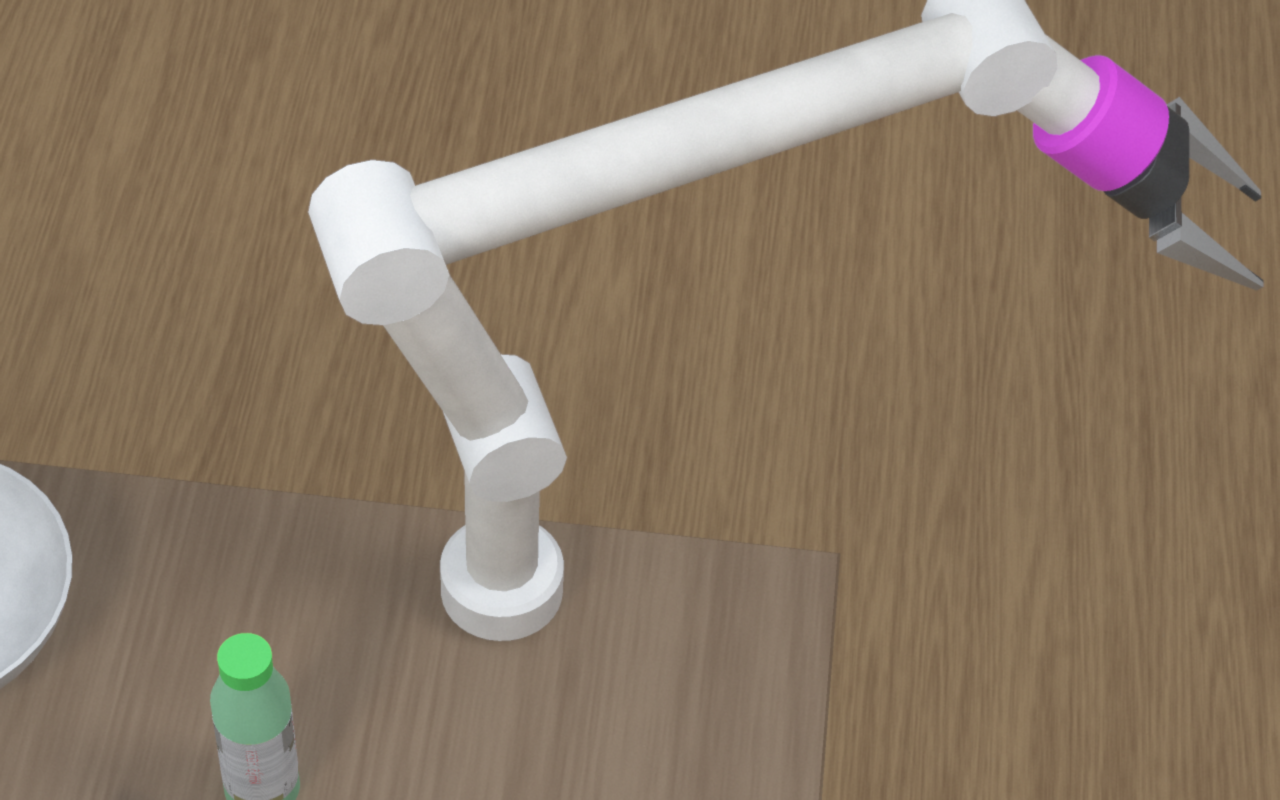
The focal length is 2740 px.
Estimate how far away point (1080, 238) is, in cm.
300.5
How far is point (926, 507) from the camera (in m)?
2.772
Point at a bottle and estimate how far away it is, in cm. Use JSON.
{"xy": [253, 723], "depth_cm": 154.3}
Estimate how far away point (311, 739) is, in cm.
166.0
